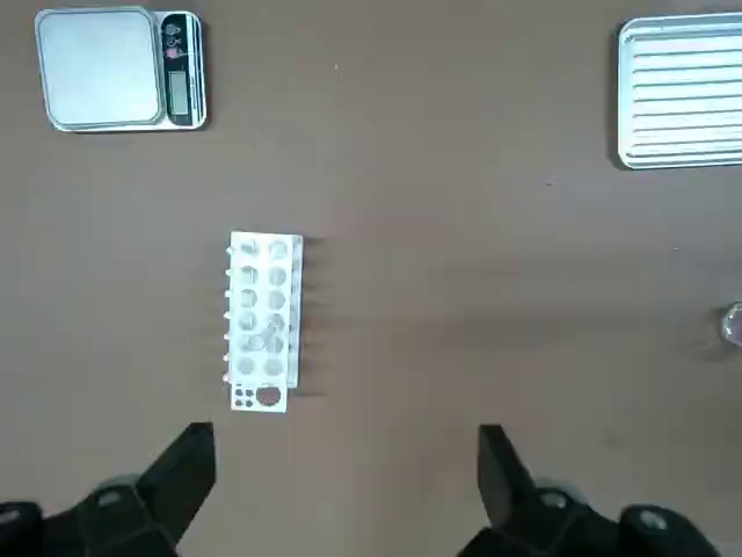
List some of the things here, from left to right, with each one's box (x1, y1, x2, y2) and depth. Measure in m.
1. silver digital scale: [35, 7, 206, 132]; 0.572 m
2. white plastic perforated strip: [226, 232, 294, 412]; 0.542 m
3. white ridged tray: [618, 13, 742, 169]; 0.616 m

